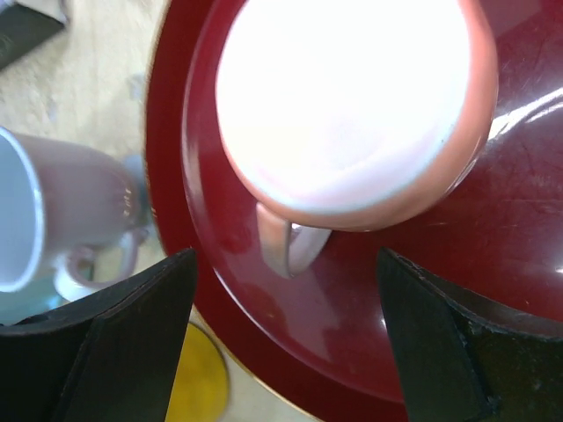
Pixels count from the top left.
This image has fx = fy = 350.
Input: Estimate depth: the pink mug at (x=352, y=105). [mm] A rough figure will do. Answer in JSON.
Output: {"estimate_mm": 90}
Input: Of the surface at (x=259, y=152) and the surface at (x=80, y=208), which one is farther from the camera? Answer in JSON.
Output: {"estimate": "surface at (x=80, y=208)"}
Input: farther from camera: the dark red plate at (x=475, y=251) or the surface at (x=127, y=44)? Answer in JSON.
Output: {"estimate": "surface at (x=127, y=44)"}
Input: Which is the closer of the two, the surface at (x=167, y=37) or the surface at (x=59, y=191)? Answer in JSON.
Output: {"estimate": "surface at (x=59, y=191)"}
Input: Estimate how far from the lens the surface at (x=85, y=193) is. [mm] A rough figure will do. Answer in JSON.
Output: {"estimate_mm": 182}
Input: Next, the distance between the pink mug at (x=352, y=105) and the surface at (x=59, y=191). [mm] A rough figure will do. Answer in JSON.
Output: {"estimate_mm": 151}
